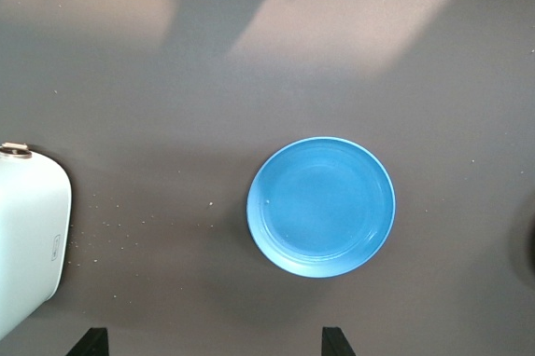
<question>Which side border of the image, right or left, has more space between it and the toaster?</question>
<answer>right</answer>
<question>Which side of the gripper, right or left, faces away from the toaster in the camera image?</question>
<answer>right</answer>
